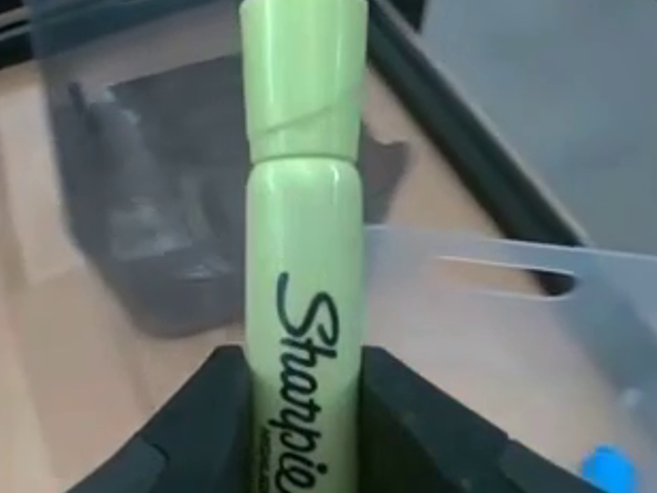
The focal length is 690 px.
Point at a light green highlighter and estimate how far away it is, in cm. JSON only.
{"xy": [306, 13], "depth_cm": 9.4}
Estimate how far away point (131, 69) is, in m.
0.42
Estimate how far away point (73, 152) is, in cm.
30.6
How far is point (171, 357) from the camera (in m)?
0.33
